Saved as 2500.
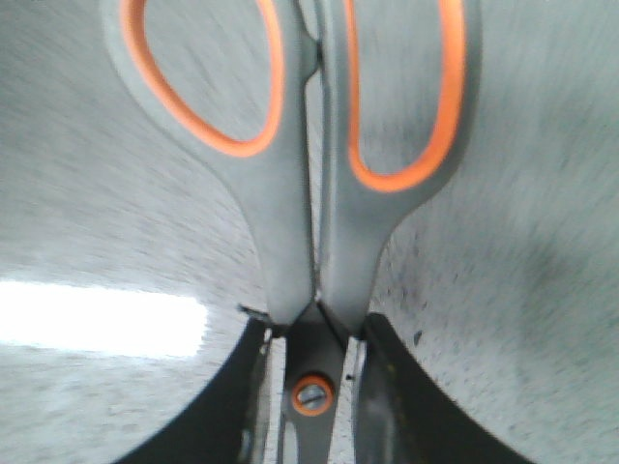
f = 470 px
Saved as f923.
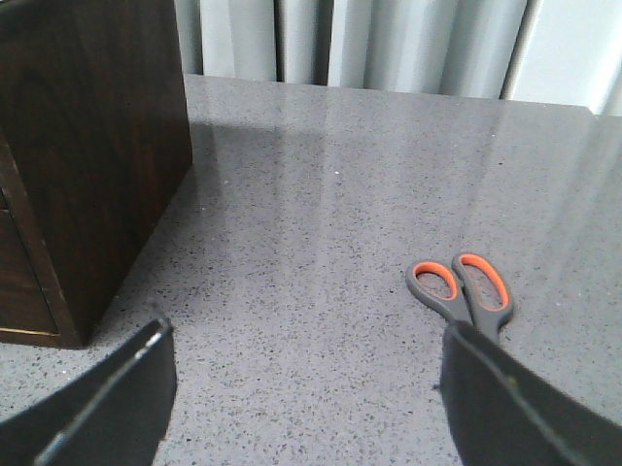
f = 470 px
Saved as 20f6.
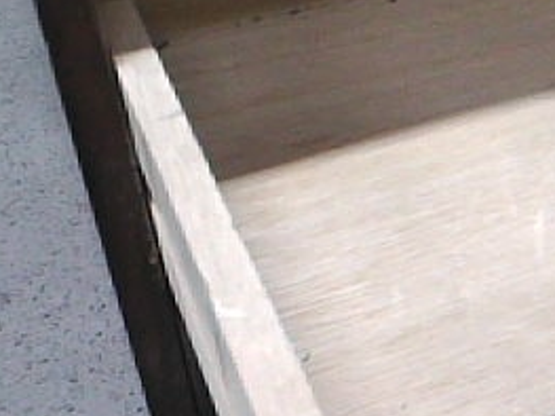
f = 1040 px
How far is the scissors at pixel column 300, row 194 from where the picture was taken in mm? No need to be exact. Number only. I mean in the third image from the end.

93

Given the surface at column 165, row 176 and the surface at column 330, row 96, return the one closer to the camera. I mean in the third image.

surface at column 165, row 176

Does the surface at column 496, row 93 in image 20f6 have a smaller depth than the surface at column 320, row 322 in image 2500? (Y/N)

N.

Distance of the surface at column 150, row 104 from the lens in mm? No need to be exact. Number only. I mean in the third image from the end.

83

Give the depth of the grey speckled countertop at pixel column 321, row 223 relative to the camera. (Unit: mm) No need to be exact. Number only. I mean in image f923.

445

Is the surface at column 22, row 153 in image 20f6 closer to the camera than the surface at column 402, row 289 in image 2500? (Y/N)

N.

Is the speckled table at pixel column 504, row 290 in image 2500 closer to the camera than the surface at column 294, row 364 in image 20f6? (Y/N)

N.

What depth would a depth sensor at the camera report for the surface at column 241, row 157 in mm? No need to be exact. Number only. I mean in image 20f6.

271

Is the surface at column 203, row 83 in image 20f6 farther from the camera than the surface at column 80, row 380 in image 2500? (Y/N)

Y.

